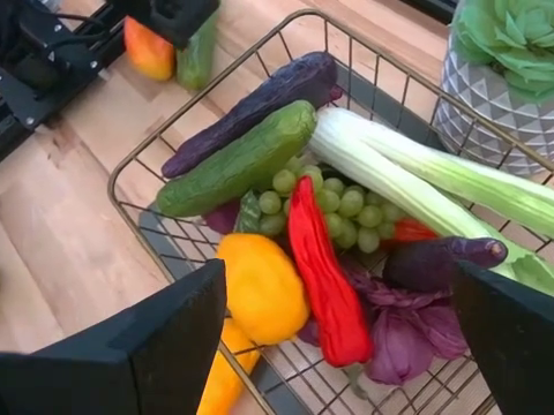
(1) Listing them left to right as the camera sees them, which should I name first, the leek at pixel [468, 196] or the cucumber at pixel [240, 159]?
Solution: the cucumber
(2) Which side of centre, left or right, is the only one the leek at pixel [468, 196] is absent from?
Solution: left
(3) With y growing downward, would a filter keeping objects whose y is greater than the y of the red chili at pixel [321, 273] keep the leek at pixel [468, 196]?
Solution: no
